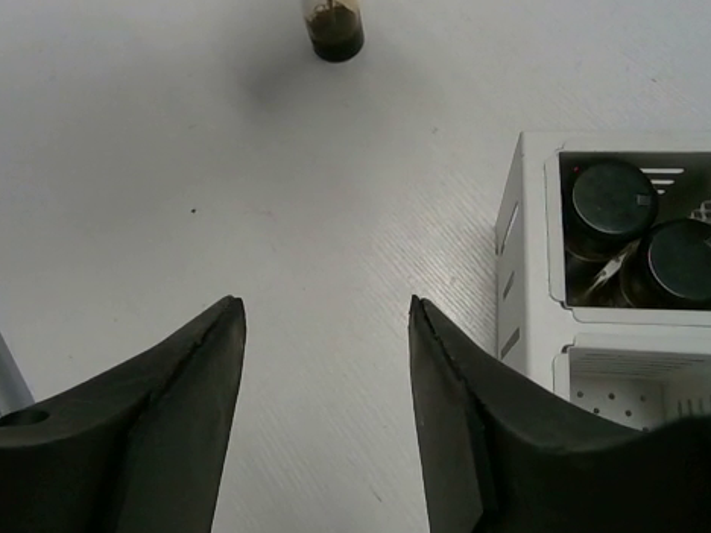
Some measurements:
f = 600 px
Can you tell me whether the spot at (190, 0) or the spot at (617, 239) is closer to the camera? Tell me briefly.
The spot at (617, 239), by the look of it.
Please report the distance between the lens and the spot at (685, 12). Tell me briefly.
432 mm or so.
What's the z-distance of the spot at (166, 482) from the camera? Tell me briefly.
I'd say 89 mm.
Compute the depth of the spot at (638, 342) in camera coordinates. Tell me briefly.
It's 246 mm away.
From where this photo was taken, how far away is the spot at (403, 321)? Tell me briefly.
The depth is 395 mm.
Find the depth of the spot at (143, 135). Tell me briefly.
Estimated at 465 mm.
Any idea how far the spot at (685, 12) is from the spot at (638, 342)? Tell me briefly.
They're about 314 mm apart.
